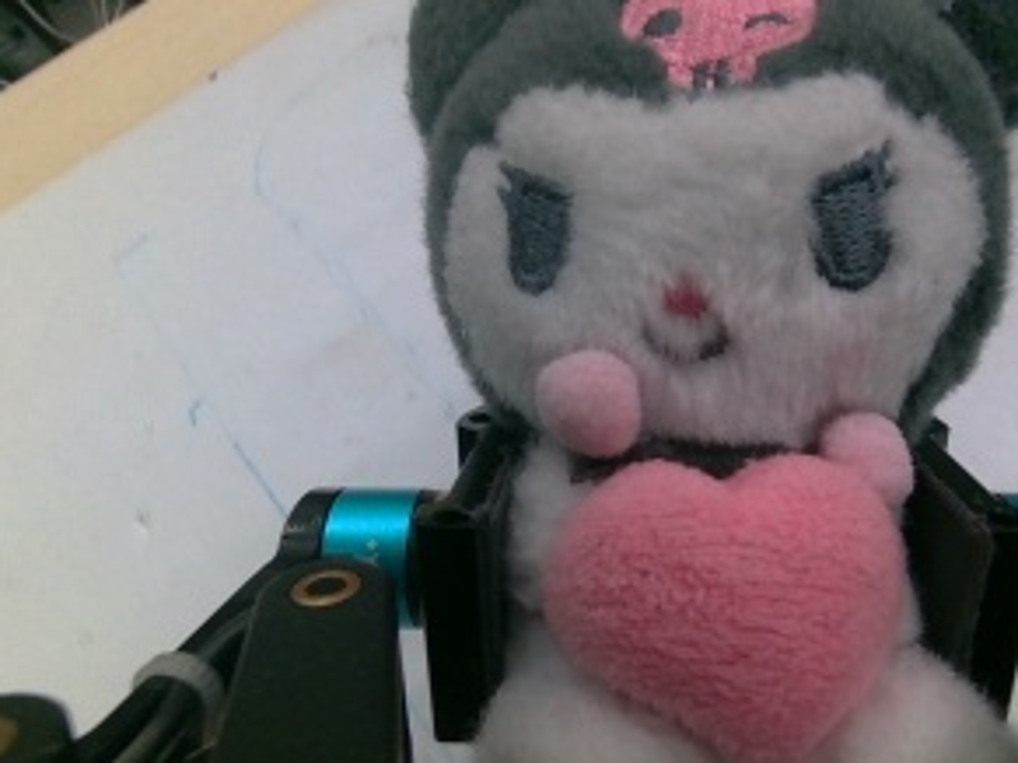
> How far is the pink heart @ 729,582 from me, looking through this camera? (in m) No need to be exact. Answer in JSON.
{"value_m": 0.05}
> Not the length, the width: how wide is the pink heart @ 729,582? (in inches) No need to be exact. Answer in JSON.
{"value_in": 1}
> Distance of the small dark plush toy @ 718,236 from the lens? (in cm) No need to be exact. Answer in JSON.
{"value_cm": 6}
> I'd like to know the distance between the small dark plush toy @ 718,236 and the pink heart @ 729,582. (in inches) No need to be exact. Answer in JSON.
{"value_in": 1}
